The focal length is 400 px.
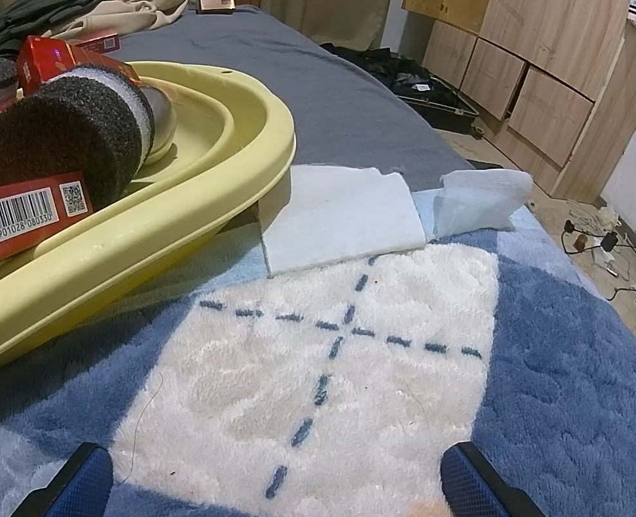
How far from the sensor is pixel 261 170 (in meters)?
0.16

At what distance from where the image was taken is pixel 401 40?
2.02m

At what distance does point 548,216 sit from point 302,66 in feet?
4.34

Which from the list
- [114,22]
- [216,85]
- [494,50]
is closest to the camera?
[216,85]

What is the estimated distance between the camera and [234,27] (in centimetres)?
49.2

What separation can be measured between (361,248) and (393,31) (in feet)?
7.39

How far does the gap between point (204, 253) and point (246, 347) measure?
5.1cm

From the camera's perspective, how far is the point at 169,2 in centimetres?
51.0

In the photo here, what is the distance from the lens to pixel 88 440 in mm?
95

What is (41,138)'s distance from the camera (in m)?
0.14

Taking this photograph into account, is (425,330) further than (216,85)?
No

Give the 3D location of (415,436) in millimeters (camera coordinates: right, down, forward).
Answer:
(31, 52, 109)

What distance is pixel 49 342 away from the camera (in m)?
0.12

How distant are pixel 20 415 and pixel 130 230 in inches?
2.84

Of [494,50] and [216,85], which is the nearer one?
[216,85]

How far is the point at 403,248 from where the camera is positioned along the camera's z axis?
17.4 centimetres

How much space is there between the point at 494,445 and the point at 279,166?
5.47 inches

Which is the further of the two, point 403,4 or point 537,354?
point 403,4

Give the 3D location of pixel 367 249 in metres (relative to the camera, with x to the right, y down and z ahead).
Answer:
(0.021, -0.004, 0.170)

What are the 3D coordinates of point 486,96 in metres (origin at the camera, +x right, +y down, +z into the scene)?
(0.819, -0.808, 1.696)

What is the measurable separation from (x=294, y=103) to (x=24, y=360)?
0.27 m

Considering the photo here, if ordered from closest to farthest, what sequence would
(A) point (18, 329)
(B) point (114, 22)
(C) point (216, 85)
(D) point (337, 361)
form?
(A) point (18, 329) < (D) point (337, 361) < (C) point (216, 85) < (B) point (114, 22)

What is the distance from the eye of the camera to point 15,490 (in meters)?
0.08
